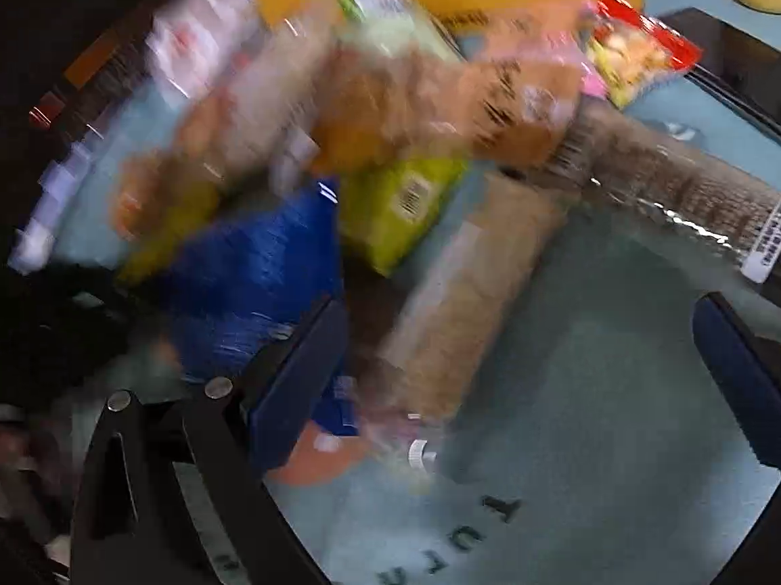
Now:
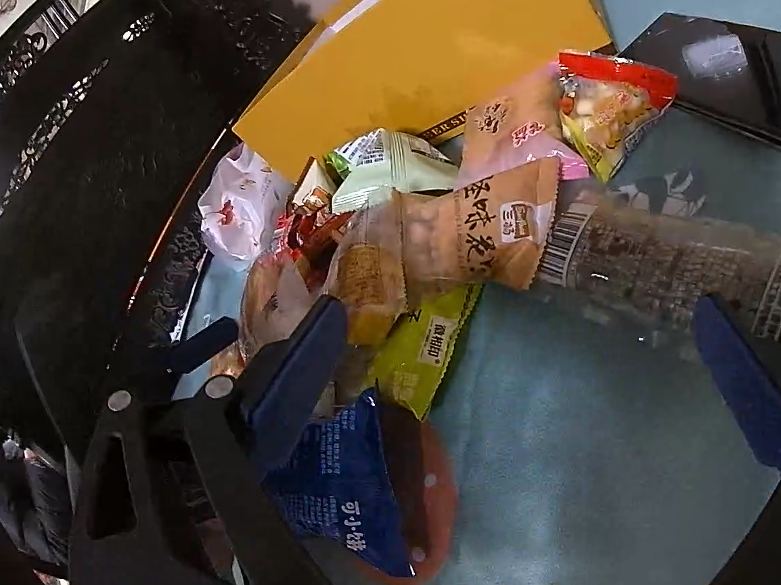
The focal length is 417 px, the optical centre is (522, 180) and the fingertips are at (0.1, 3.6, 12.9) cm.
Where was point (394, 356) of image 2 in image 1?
[365, 199]
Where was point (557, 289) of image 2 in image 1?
[558, 181]
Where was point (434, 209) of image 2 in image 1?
[452, 72]
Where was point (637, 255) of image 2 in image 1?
[656, 161]
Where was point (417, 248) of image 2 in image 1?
[425, 100]
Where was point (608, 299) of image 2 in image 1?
[617, 195]
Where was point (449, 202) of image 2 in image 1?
[473, 69]
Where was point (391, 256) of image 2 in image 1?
[400, 95]
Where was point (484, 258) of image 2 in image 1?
[497, 128]
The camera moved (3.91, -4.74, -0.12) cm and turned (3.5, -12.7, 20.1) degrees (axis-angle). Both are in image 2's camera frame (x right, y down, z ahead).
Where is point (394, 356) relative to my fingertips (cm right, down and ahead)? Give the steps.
Same point in image 1: (365, 199)
Lens distortion: too large to triangulate
Depth by eye: about 18.2 cm
Right of the camera: about -6.2 cm
Down from the camera: about 8.5 cm
From the fingertips = (right, down, depth) - fingertips = (-6.2, 8.5, 18.2) - (0.1, 3.6, 12.9) = (-6.3, 4.9, 5.3) cm
Between the fingers? no
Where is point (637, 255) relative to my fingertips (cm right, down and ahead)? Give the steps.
Same point in image 1: (656, 161)
Lens distortion: small
With the camera's turn undone = (656, 161) rotated by (-3.5, 12.7, -20.1) degrees = (753, 119)
Shift in y = 119 - 255 = -136 px
Pixels from centre = 119 - 180 = -61 px
Depth = (focal length * move down - pixels from centre * move ahead) / shift = (417 * (-4.74) - (-61) * (-0.12)) / (-136) = (-1976.58 - 7.32) / (-136) = -1983.9 / (-136) = 14.6 cm
Right of the camera: about 4.2 cm
Down from the camera: about 2.7 cm
From the fingertips = (right, down, depth) - fingertips = (4.2, 2.7, 14.6) - (0.1, 3.6, 12.9) = (4.1, -0.9, 1.7) cm
Between the fingers? no
